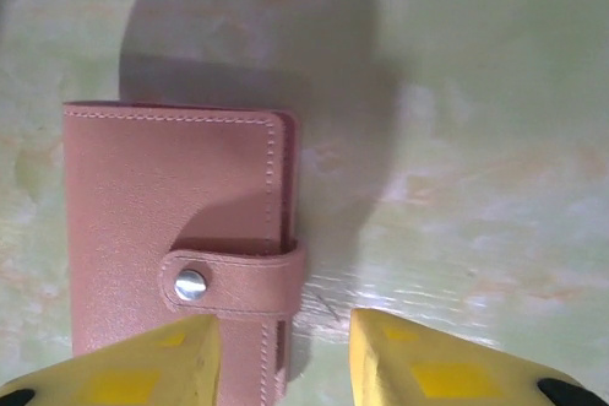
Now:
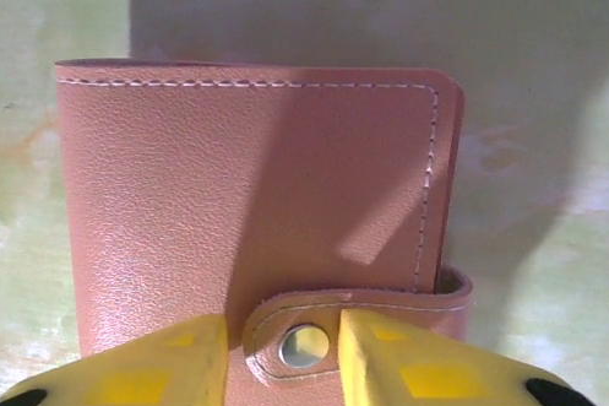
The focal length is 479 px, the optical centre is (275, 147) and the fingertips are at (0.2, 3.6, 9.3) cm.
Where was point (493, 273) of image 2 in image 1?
[333, 243]
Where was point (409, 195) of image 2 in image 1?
[259, 188]
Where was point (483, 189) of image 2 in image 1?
[321, 184]
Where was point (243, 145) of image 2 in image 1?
[164, 157]
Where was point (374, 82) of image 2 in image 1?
[236, 118]
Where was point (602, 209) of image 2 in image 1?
[399, 199]
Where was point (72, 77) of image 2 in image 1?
[68, 109]
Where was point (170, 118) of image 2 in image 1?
[124, 139]
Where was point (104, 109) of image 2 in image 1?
[87, 132]
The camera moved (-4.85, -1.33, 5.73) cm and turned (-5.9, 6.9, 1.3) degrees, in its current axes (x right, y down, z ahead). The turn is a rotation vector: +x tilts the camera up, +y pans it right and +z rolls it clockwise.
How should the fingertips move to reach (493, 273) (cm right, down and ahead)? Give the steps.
In image 1: (333, 243)
Lens distortion: small
Corrected for the turn = (333, 243) rotated by (5.9, -6.9, -1.3) degrees = (276, 191)
Shift in x = 276 - 493 = -217 px
Pixels from centre = 276 - 275 = 1 px
Depth = (focal length · move right - pixels from centre · move ahead) / shift = (479 · (-4.85) - 1 · 5.73) / (-217) = (-2323.15 - 5.73) / (-217) = -2328.88 / (-217) = 10.7 cm
Right of the camera = (x - centre x) · depth / focal length = (493 - 275) · 10.7 / 479 = 4.9 cm
Down from the camera = (y - centre y) · depth / focal length = (273 - 147) · 10.7 / 479 = 2.8 cm
Offset = (right, down, depth) - fingertips = (4.9, 2.8, 10.7) - (0.2, 3.6, 9.3) = (4.7, -0.8, 1.4) cm
Is that point where the fingertips would close? no
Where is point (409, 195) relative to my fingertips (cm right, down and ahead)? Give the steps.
In image 1: (259, 188)
Lens distortion: small
Corrected for the turn = (259, 188) rotated by (5.9, -6.9, -1.3) degrees = (201, 140)
Shift in x = 201 - 409 = -208 px
Pixels from centre = 201 - 275 = -74 px
Depth = (focal length · move right - pixels from centre · move ahead) / shift = (479 · (-4.85) - (-74) · 5.73) / (-208) = (-2323.15 - (-424.02)) / (-208) = -1899.13 / (-208) = 9.1 cm
Right of the camera = (x - centre x) · depth / focal length = (409 - 275) · 9.1 / 479 = 2.5 cm
Down from the camera = (y - centre y) · depth / focal length = (195 - 147) · 9.1 / 479 = 0.9 cm
Offset = (right, down, depth) - fingertips = (2.5, 0.9, 9.1) - (0.2, 3.6, 9.3) = (2.3, -2.7, -0.2) cm
Is that point where the fingertips would close? no
